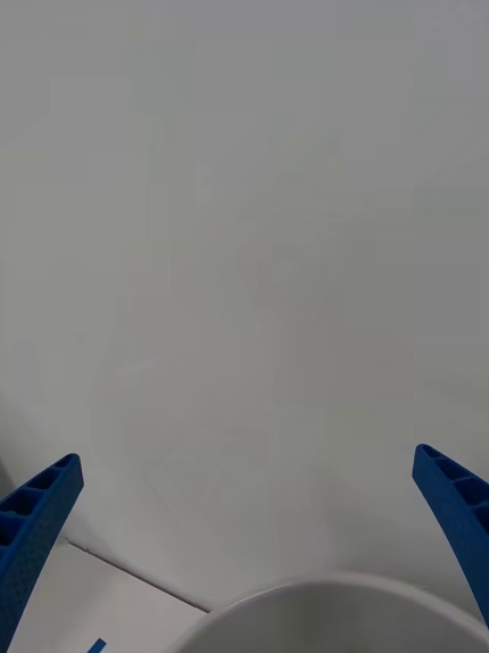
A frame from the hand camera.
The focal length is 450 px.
- camera to point (470, 0) distance pls
- Close to 0.156 metres.
- Pick the nearer of point (83, 156) and point (328, 173).
- Point (328, 173) is nearer the lens.
- Guess how far point (392, 221) is from the lens.
- About 0.197 metres.
- How far apart, point to point, are point (470, 0) and point (328, 173)?
- Best guess: 0.078 metres.
- the depth at point (349, 102)?
- It's roughly 0.189 metres from the lens.
- Distance of point (164, 29) from the lens?
- Approximately 0.221 metres.
